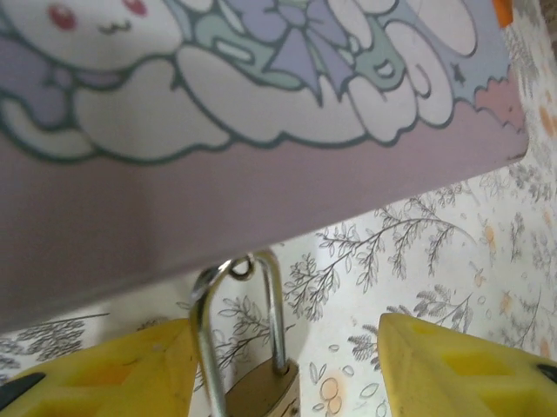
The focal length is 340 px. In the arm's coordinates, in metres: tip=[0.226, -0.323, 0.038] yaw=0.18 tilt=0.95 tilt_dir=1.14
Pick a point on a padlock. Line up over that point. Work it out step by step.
Padlock: at (261, 391)
Spot straight below the gripper: (243, 329)
Error right in the image: about -0.002 m
Error up in the image: about -0.016 m
Image right, in the arm's axes = (cos(yaw), sin(yaw)) = (cos(0.18), sin(0.18)) = (0.984, 0.179)
Image up, in the arm's axes = (-sin(yaw), cos(yaw)) = (-0.179, 0.984)
Move = error right * image right + error up * image up = -0.002 * (0.984, 0.179) + (-0.016) * (-0.179, 0.984) = (0.001, -0.016) m
Target = tip + move = (0.226, -0.323) + (0.001, -0.016) = (0.227, -0.339) m
Length of the move = sqrt(0.001^2 + (-0.016)^2) = 0.016 m
Lined up already (within 0.02 m)? 0.016 < 0.02, so yes
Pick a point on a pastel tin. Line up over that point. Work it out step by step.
Pastel tin: at (261, 130)
Spot straight below the gripper: (243, 329)
Error right in the image: about -0.044 m (measured parallel to the ground, though from here the point appears right of the landing spot)
Error up in the image: about 0.025 m
Image right, in the arm's axes = (cos(yaw), sin(yaw)) = (cos(0.18), sin(0.18)) = (0.984, 0.179)
Image up, in the arm's axes = (-sin(yaw), cos(yaw)) = (-0.179, 0.984)
Move = error right * image right + error up * image up = -0.044 * (0.984, 0.179) + 0.025 * (-0.179, 0.984) = (-0.048, 0.017) m
Target = tip + move = (0.226, -0.323) + (-0.048, 0.017) = (0.178, -0.306) m
Length of the move = sqrt((-0.048)^2 + 0.017^2) = 0.051 m
Lined up already (within 0.02 m)? 0.051 >= 0.02, so no
